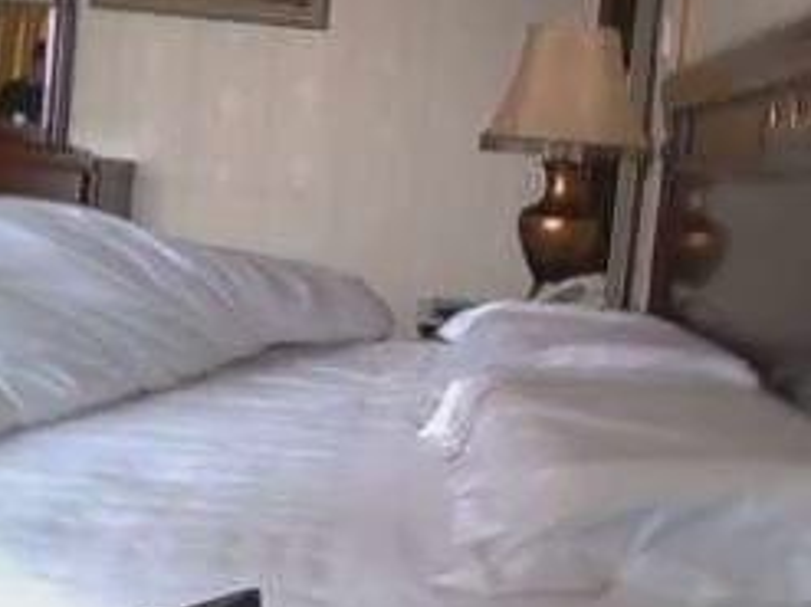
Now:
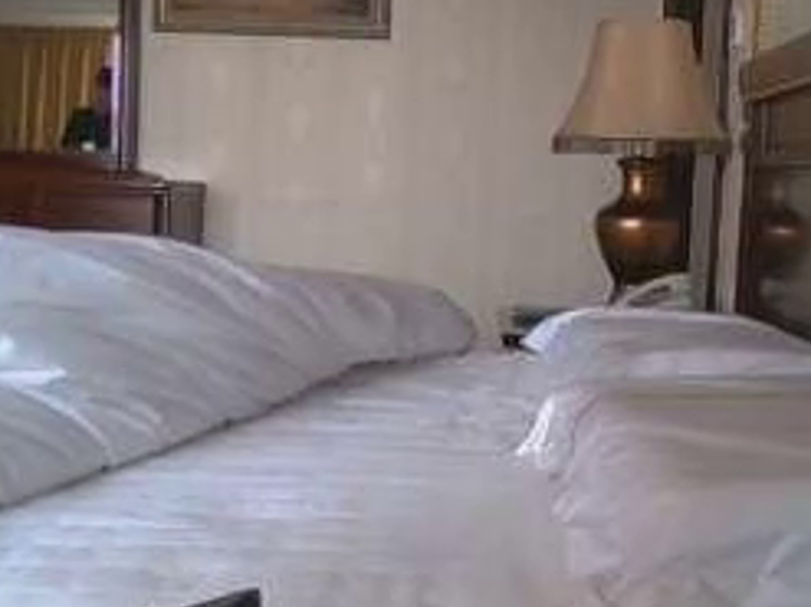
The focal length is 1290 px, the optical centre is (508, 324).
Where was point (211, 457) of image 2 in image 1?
[124, 424]
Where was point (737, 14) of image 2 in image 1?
[665, 27]
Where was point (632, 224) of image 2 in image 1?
[553, 225]
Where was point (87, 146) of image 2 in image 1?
[17, 118]
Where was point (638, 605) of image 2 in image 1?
[516, 568]
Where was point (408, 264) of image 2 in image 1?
[334, 253]
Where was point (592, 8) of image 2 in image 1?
[529, 11]
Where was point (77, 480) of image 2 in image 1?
out of view
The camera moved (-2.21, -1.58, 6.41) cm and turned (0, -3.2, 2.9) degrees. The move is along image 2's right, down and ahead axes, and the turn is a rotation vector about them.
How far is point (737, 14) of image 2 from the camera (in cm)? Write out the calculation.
In image 1: (665, 27)
Lens distortion: small
With the camera's turn undone = (665, 27) rotated by (0, 3.2, -2.9) degrees = (723, 15)
Shift in x = 723 - 737 = -14 px
Pixels from centre = 723 - 508 = 215 px
Depth = (focal length * move right - pixels from centre * move ahead) / shift = (1290 * (-2.21) - 215 * 6.41) / (-14) = (-2850.9 - 1378.15) / (-14) = -4229.05 / (-14) = 302.1 cm
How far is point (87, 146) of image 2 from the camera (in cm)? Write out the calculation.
In image 1: (17, 118)
Lens distortion: small
With the camera's turn undone = (17, 118) rotated by (0, 3.2, -2.9) degrees = (88, 145)
Shift in x = 88 - 87 = 1 px, too small to triangulate
Depth ≈ 429.9 cm
